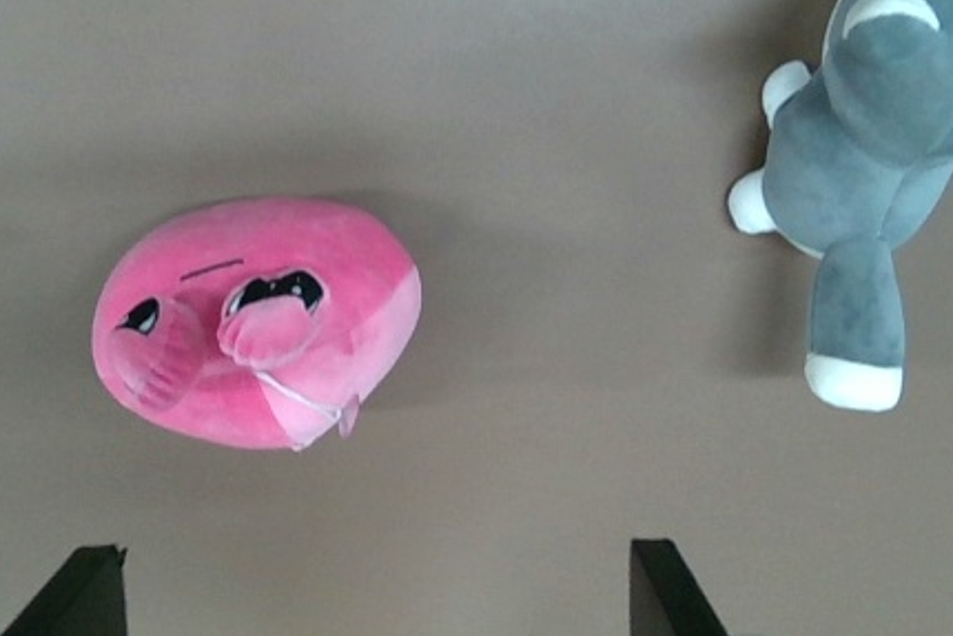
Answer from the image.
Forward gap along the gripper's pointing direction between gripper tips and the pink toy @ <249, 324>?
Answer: Approximately 9 inches.
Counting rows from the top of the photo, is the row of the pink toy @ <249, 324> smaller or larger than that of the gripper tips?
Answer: Smaller.
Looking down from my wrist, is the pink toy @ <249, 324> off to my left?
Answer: Yes.
